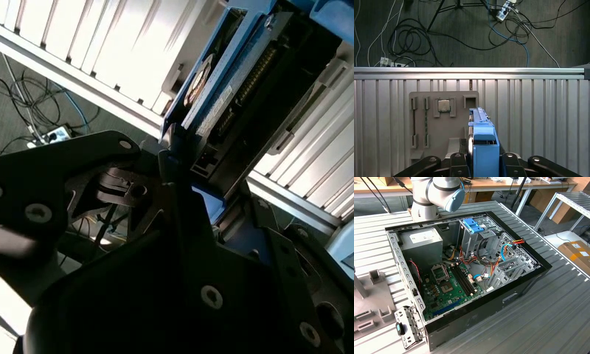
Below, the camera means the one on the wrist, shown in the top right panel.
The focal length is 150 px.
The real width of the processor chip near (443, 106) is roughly 3.4cm.
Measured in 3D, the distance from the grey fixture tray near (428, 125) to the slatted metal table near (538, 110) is 35.2cm.
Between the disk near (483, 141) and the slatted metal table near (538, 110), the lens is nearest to the disk.
